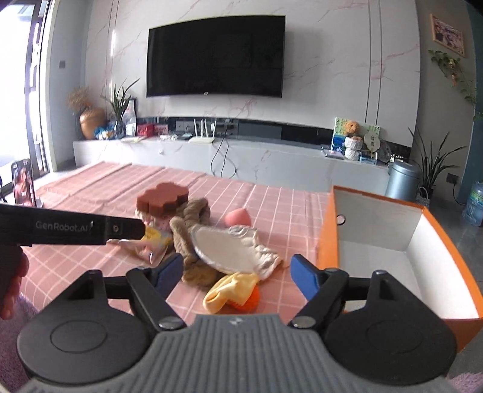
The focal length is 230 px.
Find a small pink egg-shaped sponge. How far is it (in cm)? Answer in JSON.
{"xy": [238, 217], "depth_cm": 42.0}
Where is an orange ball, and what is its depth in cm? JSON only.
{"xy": [249, 302], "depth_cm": 26.6}
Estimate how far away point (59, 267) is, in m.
0.30
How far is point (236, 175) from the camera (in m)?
1.71
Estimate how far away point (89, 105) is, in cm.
203.7
